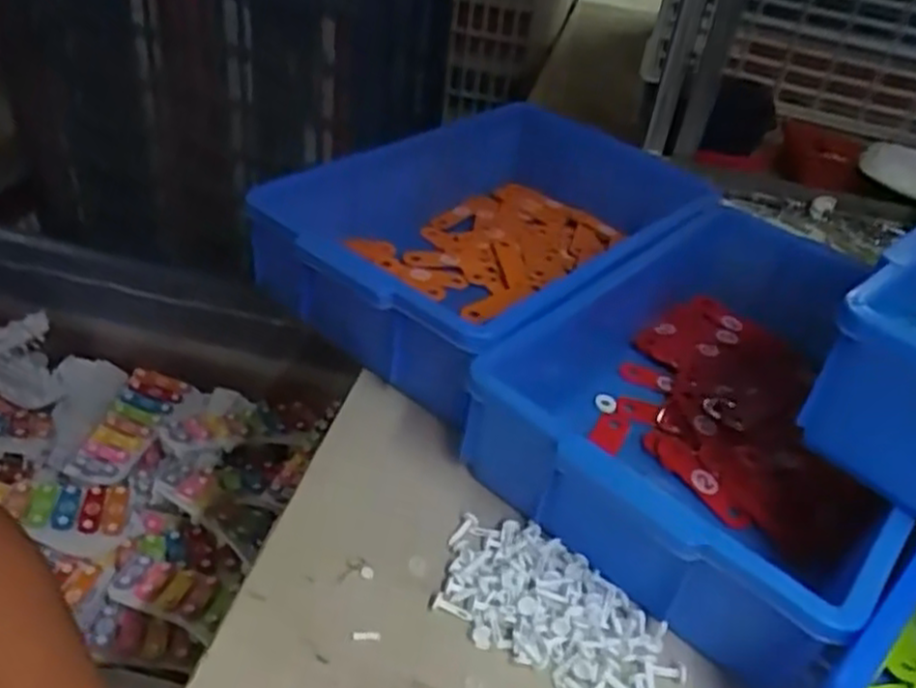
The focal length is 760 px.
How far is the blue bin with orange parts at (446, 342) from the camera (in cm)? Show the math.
Opposite edges: (247, 206), (714, 191)
True size ≈ 39.4 cm
Size in pixels = √((714 - 247)² + (206 - 191)²) = 467 px
Depth = focal length · true size / size in pixels = 760 · 39.4 / 467 = 64.1 cm
